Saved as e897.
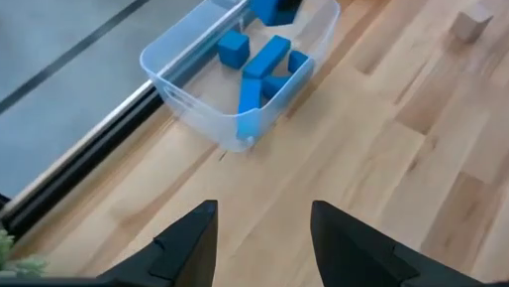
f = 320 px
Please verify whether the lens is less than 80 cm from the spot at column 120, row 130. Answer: yes
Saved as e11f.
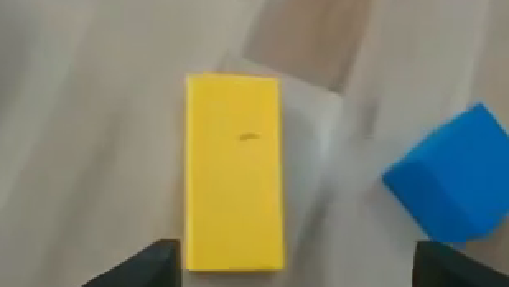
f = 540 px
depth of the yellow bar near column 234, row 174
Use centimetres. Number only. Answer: 16.2
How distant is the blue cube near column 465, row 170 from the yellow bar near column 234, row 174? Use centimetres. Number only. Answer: 6.9
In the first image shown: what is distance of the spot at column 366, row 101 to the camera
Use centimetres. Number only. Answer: 39.0
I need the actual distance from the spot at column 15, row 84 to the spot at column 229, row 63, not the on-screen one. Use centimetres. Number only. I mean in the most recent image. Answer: 7.0
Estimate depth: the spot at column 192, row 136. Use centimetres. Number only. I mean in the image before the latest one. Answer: 36.9
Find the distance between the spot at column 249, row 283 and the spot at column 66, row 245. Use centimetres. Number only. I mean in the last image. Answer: 5.8
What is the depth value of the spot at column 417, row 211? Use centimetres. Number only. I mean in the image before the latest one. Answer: 31.6
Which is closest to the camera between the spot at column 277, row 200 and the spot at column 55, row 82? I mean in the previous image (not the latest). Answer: spot at column 277, row 200
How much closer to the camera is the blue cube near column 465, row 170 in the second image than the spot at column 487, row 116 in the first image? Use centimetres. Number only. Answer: 21.7
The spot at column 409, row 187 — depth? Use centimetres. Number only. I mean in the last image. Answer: 17.0
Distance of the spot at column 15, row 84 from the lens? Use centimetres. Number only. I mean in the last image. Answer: 17.4
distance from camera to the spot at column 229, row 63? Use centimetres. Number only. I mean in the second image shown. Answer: 18.7
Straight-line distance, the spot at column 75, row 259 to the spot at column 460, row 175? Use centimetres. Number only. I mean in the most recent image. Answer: 11.9
